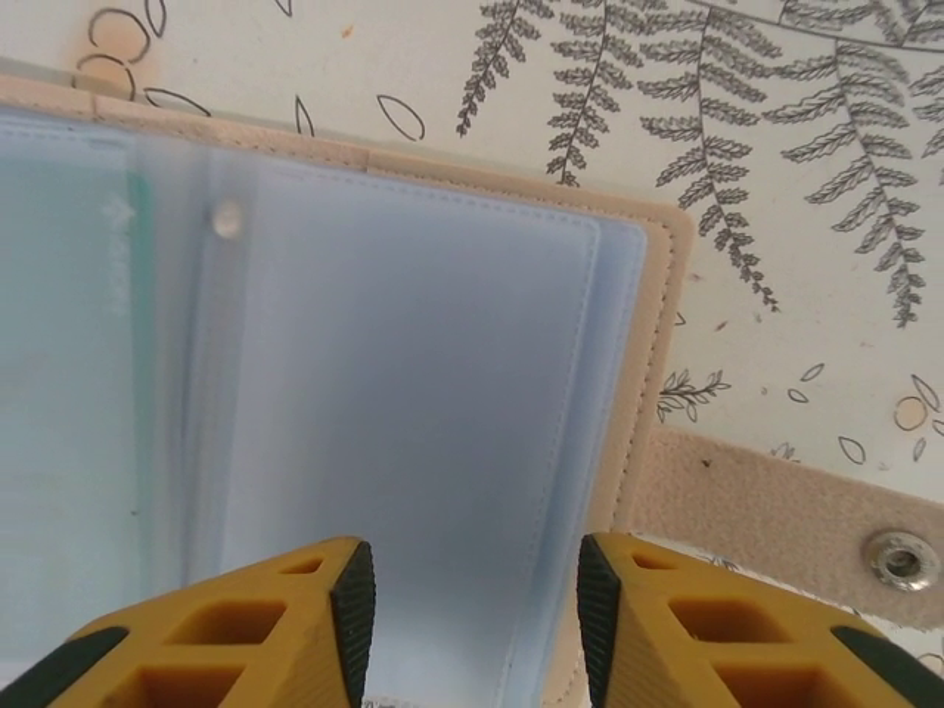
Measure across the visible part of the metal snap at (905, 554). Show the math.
True size ≈ 1.2 cm
Endpoints: (891, 584), (915, 535)
Size in the image = √((915 − 891)² + (584 − 535)²) = 55 px
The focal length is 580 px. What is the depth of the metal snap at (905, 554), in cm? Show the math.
Depth = focal length × true size ÷ size in the image = 580 × 1.2 ÷ 55 = 12.7 cm
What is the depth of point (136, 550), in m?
0.095
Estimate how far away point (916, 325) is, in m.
0.117
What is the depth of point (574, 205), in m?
0.104
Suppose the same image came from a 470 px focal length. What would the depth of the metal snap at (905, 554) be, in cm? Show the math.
Depth = focal length × true size ÷ size in the image = 470 × 1.2 ÷ 55 = 10.3 cm
